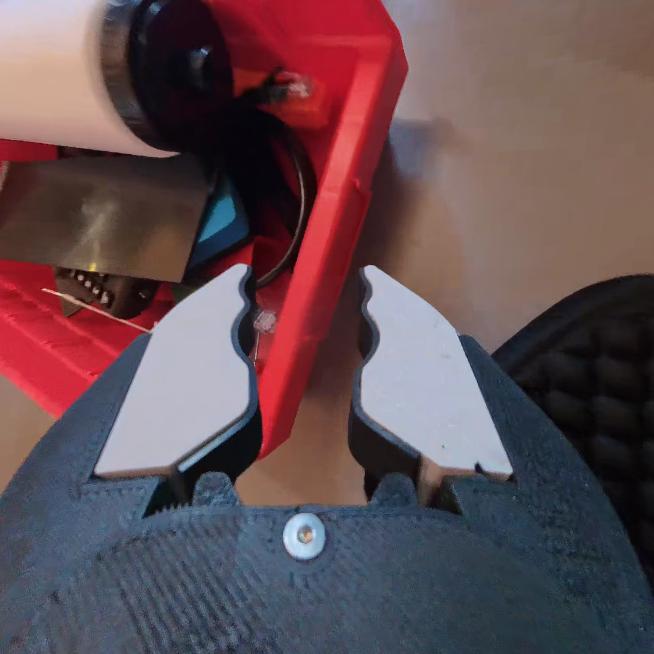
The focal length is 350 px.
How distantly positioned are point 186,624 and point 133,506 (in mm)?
21

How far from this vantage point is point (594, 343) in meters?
0.15

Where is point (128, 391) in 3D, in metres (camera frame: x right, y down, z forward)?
(-0.043, 0.013, 0.075)

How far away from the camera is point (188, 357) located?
0.08 meters

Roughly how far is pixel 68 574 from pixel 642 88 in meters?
0.24

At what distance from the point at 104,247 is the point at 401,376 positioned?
0.635 ft

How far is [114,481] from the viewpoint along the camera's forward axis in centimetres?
6.1

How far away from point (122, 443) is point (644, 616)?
0.269 feet

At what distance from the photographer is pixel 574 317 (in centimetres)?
15.7

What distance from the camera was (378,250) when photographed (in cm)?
20.3

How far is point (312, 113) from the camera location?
18.3 centimetres

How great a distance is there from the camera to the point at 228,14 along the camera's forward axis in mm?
151

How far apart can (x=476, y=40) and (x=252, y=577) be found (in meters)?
0.24

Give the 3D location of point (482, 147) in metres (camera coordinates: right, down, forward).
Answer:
(0.079, -0.093, 0.178)

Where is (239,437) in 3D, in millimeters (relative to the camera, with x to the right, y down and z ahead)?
(-18, 21, 71)

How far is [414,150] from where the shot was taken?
0.19 m

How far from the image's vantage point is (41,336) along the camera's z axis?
212 mm

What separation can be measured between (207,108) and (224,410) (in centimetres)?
15.2
